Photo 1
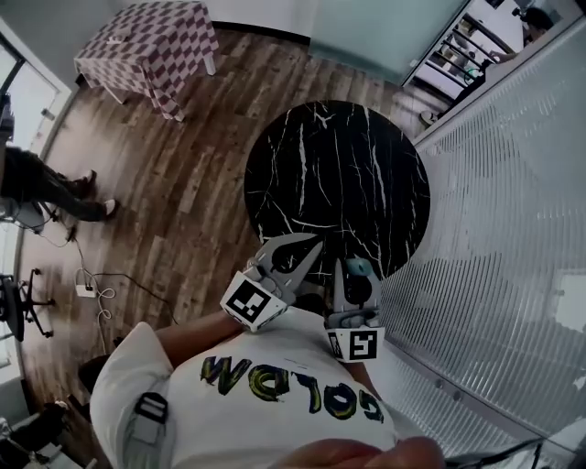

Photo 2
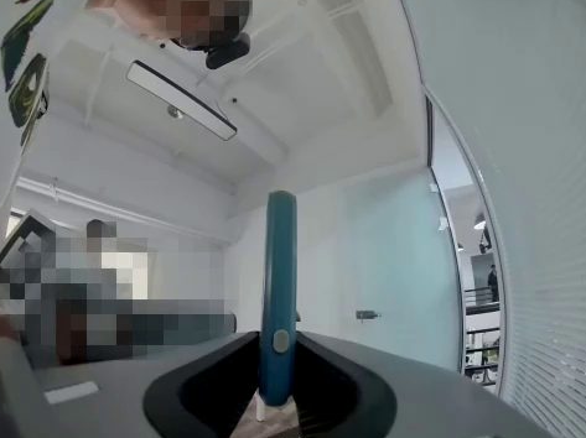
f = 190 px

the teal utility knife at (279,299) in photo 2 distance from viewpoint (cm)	8.8
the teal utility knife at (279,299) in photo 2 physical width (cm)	1.6
